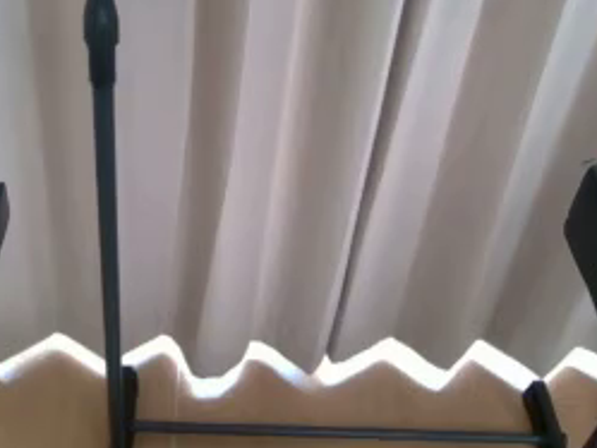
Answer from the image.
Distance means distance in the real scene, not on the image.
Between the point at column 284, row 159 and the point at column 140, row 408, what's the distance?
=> 1.8 ft
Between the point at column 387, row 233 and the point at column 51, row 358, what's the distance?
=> 2.2 ft
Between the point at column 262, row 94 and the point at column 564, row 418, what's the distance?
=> 2.8 ft
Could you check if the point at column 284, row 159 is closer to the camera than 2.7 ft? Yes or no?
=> No.
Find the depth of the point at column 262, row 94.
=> Its depth is about 3.5 ft.
